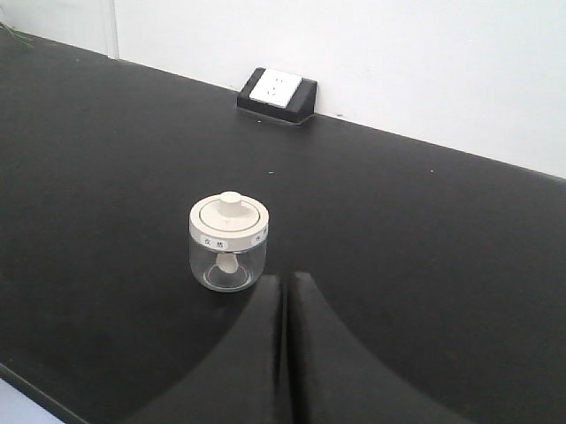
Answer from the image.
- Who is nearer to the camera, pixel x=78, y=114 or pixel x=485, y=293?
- Pretty sure it's pixel x=485, y=293.
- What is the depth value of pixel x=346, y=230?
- Around 57.7 centimetres.
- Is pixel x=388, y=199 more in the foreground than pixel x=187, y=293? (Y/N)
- N
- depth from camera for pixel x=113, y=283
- Somewhere near 45.5 centimetres.
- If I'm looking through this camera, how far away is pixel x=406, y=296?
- Around 48.0 centimetres.
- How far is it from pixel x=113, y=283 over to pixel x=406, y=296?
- That's roughly 31.1 centimetres.
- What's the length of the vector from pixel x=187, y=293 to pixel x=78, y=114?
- They're about 52.1 centimetres apart.
